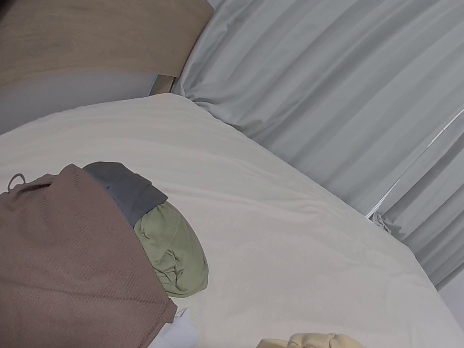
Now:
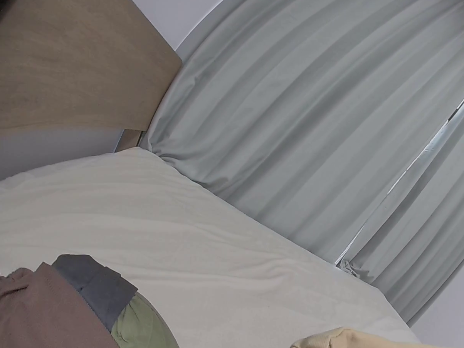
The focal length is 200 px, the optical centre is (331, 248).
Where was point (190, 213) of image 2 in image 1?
[224, 148]
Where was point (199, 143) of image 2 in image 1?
[232, 86]
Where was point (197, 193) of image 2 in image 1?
[231, 134]
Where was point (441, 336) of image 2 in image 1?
out of view
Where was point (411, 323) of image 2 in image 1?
[439, 287]
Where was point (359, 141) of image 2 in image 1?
[400, 88]
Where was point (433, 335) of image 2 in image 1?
[458, 304]
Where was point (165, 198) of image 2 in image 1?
[199, 134]
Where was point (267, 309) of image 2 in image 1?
[298, 239]
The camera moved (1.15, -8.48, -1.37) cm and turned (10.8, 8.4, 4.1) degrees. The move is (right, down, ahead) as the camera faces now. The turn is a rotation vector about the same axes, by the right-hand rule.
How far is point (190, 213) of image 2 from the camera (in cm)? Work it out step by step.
Match in image 1: (224, 148)
Lens distortion: too large to triangulate
Depth ≈ 63.2 cm
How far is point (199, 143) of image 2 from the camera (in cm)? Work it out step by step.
Match in image 1: (232, 86)
Lens distortion: too large to triangulate
Depth ≈ 82.4 cm
